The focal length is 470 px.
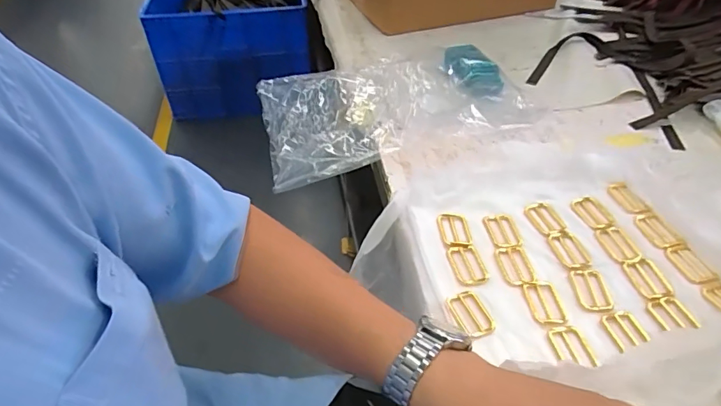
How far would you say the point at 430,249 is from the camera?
46.1cm

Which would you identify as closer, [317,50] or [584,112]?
[584,112]

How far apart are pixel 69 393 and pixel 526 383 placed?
0.844 ft

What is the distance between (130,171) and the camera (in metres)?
0.291

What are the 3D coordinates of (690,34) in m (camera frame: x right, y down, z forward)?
(0.547, -0.280, 0.775)

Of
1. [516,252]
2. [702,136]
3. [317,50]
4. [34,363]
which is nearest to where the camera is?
[34,363]

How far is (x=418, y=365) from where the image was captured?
312 millimetres

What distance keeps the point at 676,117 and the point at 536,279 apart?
0.366 meters

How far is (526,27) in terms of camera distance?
2.820 ft

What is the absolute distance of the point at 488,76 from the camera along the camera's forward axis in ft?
2.251

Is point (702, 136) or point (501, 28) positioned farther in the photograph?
point (501, 28)

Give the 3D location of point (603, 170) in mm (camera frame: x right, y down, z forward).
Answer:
(280, -38, 540)

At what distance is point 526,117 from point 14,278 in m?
0.566

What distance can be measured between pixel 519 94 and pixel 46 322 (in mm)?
631

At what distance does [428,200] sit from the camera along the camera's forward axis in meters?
0.495

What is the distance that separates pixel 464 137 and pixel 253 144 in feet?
4.920

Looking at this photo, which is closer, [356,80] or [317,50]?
[356,80]

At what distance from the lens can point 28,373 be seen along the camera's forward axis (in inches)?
7.43

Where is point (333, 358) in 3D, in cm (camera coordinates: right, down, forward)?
(-2.1, 12.1, 36.3)

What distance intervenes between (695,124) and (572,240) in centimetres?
30.9

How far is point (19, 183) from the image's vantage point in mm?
206

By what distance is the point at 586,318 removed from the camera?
1.366ft

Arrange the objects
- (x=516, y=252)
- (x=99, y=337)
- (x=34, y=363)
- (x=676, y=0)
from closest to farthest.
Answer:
(x=34, y=363) → (x=99, y=337) → (x=516, y=252) → (x=676, y=0)
